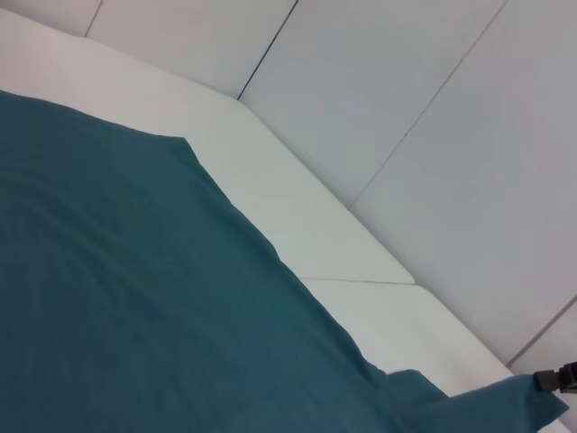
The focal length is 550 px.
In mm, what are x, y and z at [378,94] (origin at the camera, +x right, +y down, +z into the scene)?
(175, -231, 1008)

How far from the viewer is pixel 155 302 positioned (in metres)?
0.45

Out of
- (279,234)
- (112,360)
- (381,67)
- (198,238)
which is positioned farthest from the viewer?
(381,67)

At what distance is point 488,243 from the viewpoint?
0.87m

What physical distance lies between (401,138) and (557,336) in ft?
1.33

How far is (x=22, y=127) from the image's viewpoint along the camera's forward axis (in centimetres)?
55.6

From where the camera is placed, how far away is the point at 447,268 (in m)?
0.91

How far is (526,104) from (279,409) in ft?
2.11

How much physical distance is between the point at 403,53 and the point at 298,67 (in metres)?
0.24

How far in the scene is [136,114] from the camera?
2.553ft

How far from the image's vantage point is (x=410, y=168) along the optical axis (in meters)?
0.96

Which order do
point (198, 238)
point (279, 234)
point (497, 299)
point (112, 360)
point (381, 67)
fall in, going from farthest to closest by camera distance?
1. point (381, 67)
2. point (497, 299)
3. point (279, 234)
4. point (198, 238)
5. point (112, 360)

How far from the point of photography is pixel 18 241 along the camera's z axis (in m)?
0.42

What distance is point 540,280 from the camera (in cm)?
81.7

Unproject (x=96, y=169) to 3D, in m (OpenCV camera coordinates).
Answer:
(-0.195, -0.054, 0.577)

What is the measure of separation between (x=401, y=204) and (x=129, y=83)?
0.50 meters

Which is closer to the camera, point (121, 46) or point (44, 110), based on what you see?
point (44, 110)

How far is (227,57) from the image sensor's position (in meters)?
1.13

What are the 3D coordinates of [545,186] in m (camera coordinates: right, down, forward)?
(0.390, -0.050, 0.821)

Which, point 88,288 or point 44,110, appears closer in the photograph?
point 88,288

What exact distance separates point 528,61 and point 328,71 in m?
0.37

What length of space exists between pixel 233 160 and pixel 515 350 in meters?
0.52

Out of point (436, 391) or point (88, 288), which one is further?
point (436, 391)
